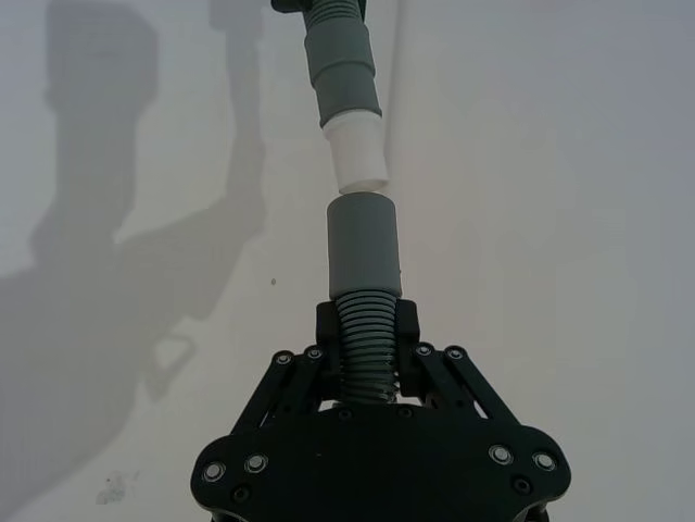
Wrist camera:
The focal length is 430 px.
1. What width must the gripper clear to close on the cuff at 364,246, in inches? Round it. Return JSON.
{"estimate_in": 1}
